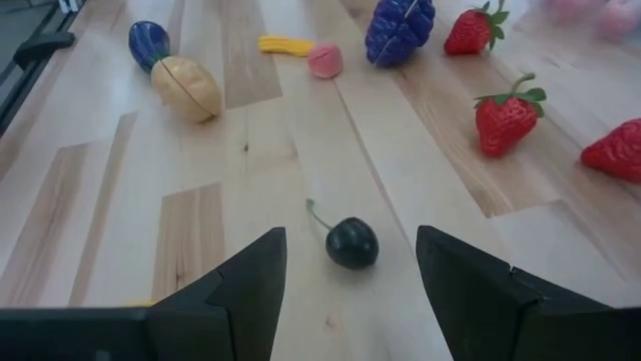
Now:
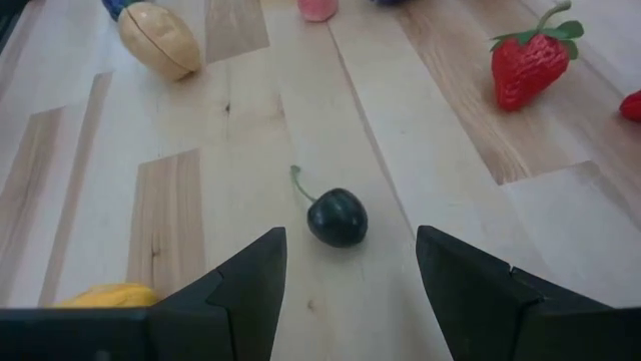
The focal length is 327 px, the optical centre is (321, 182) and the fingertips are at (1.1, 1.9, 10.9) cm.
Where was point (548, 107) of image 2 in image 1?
[523, 154]
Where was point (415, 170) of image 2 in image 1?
[415, 205]
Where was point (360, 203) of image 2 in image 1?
[372, 230]
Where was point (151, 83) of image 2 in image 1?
[174, 124]
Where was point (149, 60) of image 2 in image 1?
[178, 105]
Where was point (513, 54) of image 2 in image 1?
[493, 111]
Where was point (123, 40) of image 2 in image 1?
[156, 87]
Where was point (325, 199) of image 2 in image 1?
[340, 226]
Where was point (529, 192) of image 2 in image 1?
[513, 224]
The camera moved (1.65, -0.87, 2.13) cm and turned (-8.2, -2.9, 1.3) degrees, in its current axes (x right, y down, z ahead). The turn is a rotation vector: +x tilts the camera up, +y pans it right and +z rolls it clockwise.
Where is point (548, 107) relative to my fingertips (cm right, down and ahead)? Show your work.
Match in image 1: (523, 154)
Lens distortion: small
Without the rotation = (523, 154) rotated by (8.2, 2.9, -1.3) degrees = (551, 99)
Parallax in y = 99 - 107 = -8 px, too small to triangulate
Depth by eye ~ 16.4 cm
Right of the camera = (x - centre x) * depth / focal length = (548 - 321) * 16.4 / 327 = 11.4 cm
Down from the camera = (y - centre y) * depth / focal length = (107 - 182) * 16.4 / 327 = -3.8 cm
From the fingertips = (right, down, depth) - fingertips = (11.4, -3.8, 16.4) - (1.1, 1.9, 10.9) = (10.3, -5.7, 5.5) cm
Between the fingers? no
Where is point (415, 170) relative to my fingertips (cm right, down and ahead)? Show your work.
Match in image 1: (415, 205)
Lens distortion: small
Without the rotation = (415, 205) rotated by (8.2, 2.9, -1.3) degrees = (433, 156)
Parallax in x = 433 - 415 = 18 px
Pixels from centre = 433 - 321 = 112 px
Depth = (focal length * move right - pixels from centre * move ahead) / parallax = (327 * 1.65 - 112 * 2.13) / 18 = (539.55 - 238.56) / 18 = 300.99 / 18 = 16.7 cm
Right of the camera = (x - centre x) * depth / focal length = (415 - 321) * 16.7 / 327 = 4.8 cm
Down from the camera = (y - centre y) * depth / focal length = (170 - 182) * 16.7 / 327 = -0.6 cm
From the fingertips = (right, down, depth) - fingertips = (4.8, -0.6, 16.7) - (1.1, 1.9, 10.9) = (3.7, -2.5, 5.8) cm
Between the fingers? no
